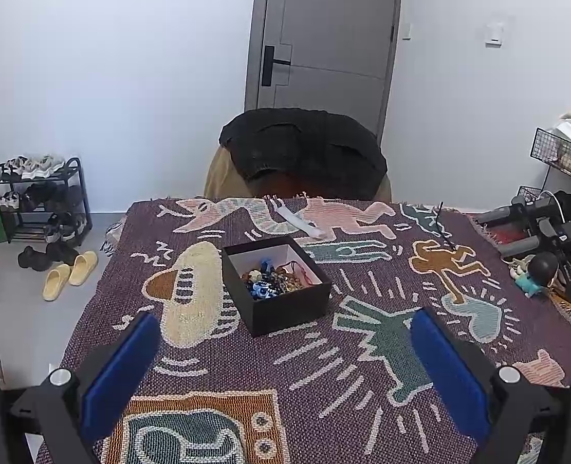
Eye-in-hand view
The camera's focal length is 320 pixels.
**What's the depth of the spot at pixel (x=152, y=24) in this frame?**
roughly 1.35 m

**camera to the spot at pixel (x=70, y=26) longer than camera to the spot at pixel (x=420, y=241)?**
yep

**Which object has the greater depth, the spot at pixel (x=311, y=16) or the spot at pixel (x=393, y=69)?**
the spot at pixel (x=393, y=69)

